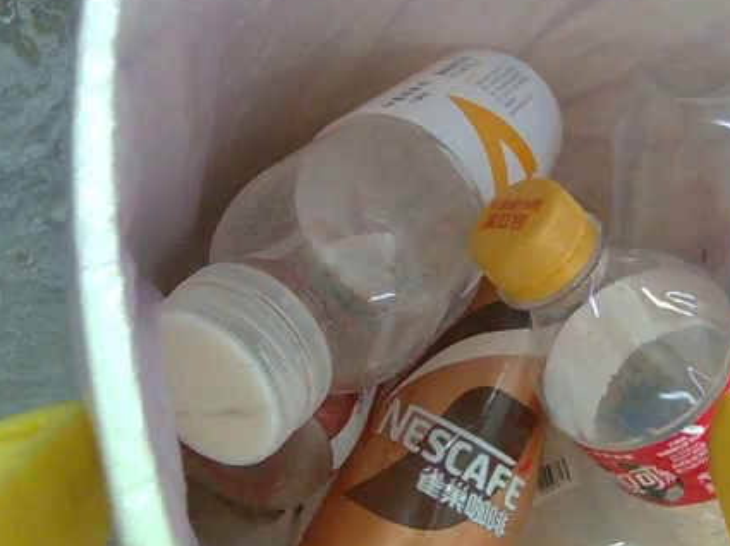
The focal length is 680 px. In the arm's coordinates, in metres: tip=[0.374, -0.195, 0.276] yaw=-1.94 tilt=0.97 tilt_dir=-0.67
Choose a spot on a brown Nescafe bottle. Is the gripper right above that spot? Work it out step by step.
Brown Nescafe bottle: at (437, 481)
Spot straight below the gripper: (253, 471)
Gap right in the image ≈ 0.048 m
Gap up in the image ≈ -0.002 m
Image right, in the arm's axes = (cos(yaw), sin(yaw)) = (cos(-1.94), sin(-1.94)) = (-0.361, -0.933)
Image up, in the arm's axes = (-sin(yaw), cos(yaw)) = (0.933, -0.361)
Move = gap right × image right + gap up × image up = 0.048 × (-0.361, -0.933) + (-0.002) × (0.933, -0.361) = (-0.019, -0.044) m
Target = tip + move = (0.374, -0.195) + (-0.019, -0.044) = (0.355, -0.239) m
Length of the move = √((-0.019)² + (-0.044)²) = 0.048 m
Lined up (within 0.02 m)? 0.048 ≥ 0.02, so no
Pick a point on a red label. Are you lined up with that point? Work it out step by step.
Red label: at (681, 461)
Spot straight below the gripper: (253, 471)
Gap right in the image ≈ 0.098 m
Gap up in the image ≈ 0.002 m
Image right, in the arm's axes = (cos(yaw), sin(yaw)) = (cos(-1.94), sin(-1.94)) = (-0.361, -0.933)
Image up, in the arm's axes = (-sin(yaw), cos(yaw)) = (0.933, -0.361)
Move = gap right × image right + gap up × image up = 0.098 × (-0.361, -0.933) + 0.002 × (0.933, -0.361) = (-0.034, -0.092) m
Target = tip + move = (0.374, -0.195) + (-0.034, -0.092) = (0.340, -0.287) m
Length of the move = √((-0.034)² + (-0.092)²) = 0.098 m
Lined up (within 0.02 m)? 0.098 ≥ 0.02, so no
